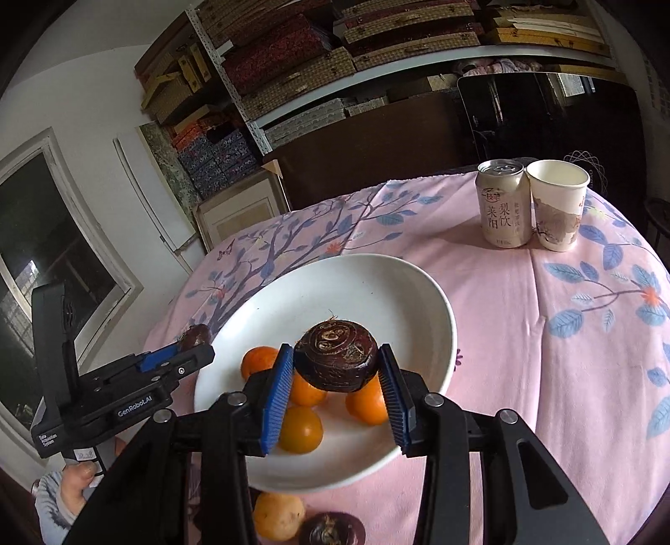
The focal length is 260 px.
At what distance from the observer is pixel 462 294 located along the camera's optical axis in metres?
0.23

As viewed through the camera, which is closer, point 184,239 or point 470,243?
point 470,243

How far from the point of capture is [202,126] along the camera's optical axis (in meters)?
1.16

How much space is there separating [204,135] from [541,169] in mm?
1559

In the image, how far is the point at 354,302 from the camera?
28.0 cm

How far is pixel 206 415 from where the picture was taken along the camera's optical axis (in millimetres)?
67

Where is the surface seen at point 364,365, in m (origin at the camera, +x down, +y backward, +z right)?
(0.035, -0.110, 0.012)

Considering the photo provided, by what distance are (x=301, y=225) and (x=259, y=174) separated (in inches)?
31.32

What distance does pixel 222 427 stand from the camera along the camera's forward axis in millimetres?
62

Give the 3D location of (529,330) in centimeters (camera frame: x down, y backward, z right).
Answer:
(3.7, -16.7, 15.8)

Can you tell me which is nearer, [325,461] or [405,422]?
[405,422]

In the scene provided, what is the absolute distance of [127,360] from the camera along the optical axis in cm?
17.9

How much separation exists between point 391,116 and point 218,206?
99.6 cm

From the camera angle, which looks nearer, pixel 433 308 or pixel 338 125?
pixel 433 308

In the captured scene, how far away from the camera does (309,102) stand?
0.90 metres

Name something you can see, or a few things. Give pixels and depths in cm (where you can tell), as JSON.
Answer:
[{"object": "water chestnut", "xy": [331, 530]}, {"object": "drink can", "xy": [503, 206], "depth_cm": 21.5}, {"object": "yellow fruit", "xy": [279, 516]}, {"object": "paper cup", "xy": [557, 206]}]

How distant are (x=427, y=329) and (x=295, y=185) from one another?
1.10 m

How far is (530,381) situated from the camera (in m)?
0.14
